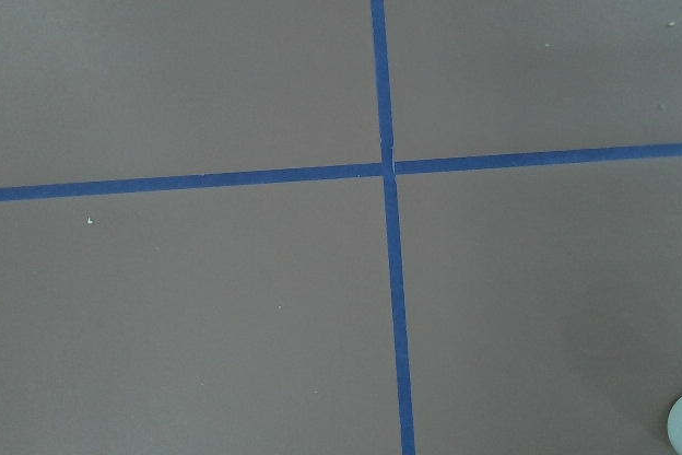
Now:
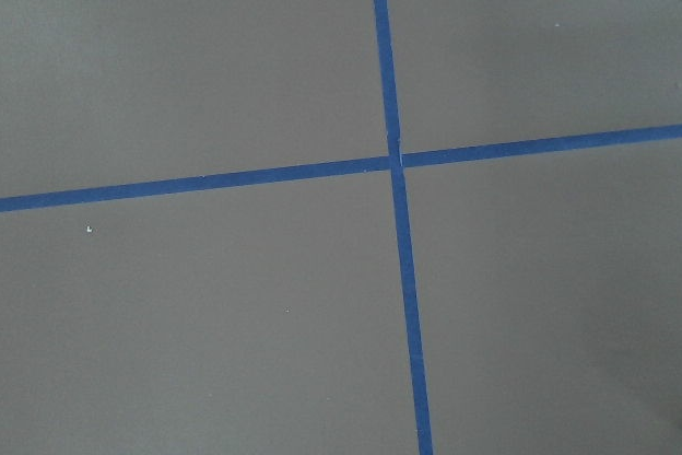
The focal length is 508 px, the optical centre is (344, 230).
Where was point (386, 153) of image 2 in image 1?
[379, 160]
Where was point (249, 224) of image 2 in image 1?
[245, 223]
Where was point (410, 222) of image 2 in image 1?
[400, 227]
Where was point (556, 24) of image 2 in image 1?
[547, 43]
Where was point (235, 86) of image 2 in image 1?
[236, 90]
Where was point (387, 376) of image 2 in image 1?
[372, 374]
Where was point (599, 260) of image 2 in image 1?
[578, 270]
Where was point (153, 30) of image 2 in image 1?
[159, 32]
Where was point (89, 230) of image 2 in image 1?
[89, 221]
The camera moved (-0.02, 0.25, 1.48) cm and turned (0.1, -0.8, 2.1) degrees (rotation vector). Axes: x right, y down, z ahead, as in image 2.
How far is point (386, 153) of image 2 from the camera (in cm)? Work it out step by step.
Match in image 1: (379, 160)
Lens distortion: small
With the camera's turn undone = (379, 160) rotated by (-0.1, 0.8, -2.1) degrees = (384, 159)
Parallax in y = 159 - 153 = 6 px, too small to triangulate
Depth ≈ 36.3 cm
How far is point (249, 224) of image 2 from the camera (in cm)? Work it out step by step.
Match in image 1: (245, 223)
Lens distortion: small
With the camera's turn undone = (245, 223) rotated by (-0.1, 0.8, -2.1) degrees = (252, 227)
Parallax in x = 252 - 249 = 3 px, too small to triangulate
Depth ≈ 36.3 cm
